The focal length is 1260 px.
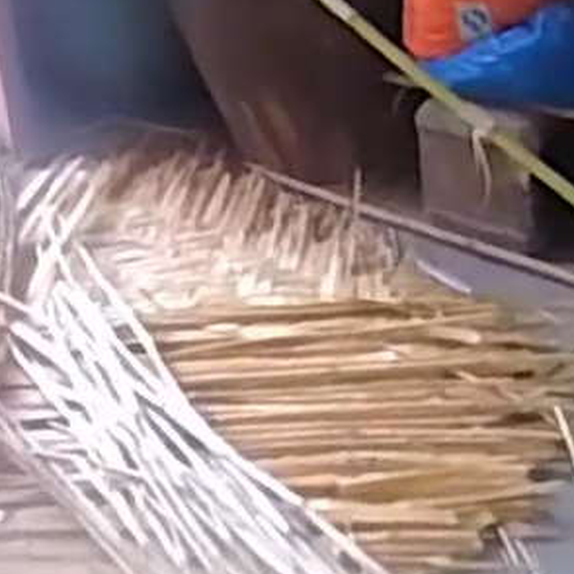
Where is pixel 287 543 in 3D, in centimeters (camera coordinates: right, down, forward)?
(0.2, 22.1, 110.5)

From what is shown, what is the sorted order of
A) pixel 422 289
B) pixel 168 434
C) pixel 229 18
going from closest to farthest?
pixel 168 434
pixel 422 289
pixel 229 18

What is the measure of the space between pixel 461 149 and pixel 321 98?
0.261 meters

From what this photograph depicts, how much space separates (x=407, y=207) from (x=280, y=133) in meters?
0.257

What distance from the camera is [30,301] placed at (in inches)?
61.91

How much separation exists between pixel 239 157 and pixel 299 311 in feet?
1.510

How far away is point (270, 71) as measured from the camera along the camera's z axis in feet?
5.926

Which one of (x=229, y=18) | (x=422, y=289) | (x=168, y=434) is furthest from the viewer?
(x=229, y=18)

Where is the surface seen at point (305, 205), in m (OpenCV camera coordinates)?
(0.026, -0.112, 1.744)

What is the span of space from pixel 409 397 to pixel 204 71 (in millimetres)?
769

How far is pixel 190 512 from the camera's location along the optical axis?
3.836 ft

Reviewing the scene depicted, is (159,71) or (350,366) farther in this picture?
(159,71)

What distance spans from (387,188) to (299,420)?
0.516 m

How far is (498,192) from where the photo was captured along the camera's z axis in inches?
60.76

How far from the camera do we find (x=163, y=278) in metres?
1.629

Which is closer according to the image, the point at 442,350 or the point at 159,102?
the point at 442,350

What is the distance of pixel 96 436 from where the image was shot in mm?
1299

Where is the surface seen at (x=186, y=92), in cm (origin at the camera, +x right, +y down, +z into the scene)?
(-15.2, -29.5, 191.7)

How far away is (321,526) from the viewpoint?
3.656ft

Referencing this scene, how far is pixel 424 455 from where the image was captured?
1216 mm

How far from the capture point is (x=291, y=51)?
5.782ft

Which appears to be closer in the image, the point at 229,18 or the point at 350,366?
the point at 350,366

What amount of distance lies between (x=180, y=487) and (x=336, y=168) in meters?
0.711
